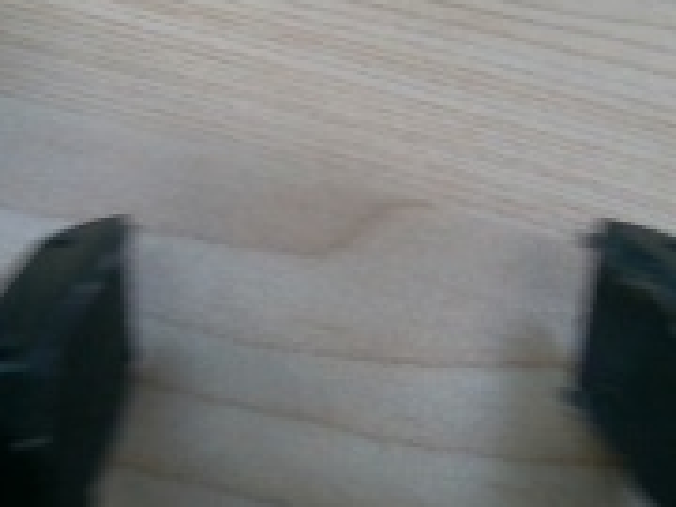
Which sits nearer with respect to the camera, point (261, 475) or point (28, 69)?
point (261, 475)

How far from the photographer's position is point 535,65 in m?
0.135

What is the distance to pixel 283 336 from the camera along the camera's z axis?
11.0 centimetres

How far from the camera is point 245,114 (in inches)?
5.00

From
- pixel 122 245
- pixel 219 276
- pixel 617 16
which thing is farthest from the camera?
pixel 617 16

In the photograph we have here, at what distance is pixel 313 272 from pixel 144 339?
0.025 m

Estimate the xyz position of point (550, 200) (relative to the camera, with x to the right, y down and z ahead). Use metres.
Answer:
(0.031, -0.008, 0.123)

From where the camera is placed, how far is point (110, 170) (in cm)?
12.1

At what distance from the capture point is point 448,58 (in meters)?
0.135

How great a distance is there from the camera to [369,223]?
119 mm

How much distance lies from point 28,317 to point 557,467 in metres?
0.068

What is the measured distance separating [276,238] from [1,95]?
5.1cm

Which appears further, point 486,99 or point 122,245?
point 486,99

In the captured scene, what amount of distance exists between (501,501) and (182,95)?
0.076 m

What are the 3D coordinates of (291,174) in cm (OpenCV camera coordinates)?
(-0.7, -1.2, 12.2)

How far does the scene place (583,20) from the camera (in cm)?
14.1

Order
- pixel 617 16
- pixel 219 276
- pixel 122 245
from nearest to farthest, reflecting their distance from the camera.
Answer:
pixel 122 245 < pixel 219 276 < pixel 617 16

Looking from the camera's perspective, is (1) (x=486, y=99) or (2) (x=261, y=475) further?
(1) (x=486, y=99)

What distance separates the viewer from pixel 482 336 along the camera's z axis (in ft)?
0.368

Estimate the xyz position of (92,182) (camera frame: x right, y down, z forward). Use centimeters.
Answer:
(-3.7, -1.1, 12.0)

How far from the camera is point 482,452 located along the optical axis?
0.344 ft
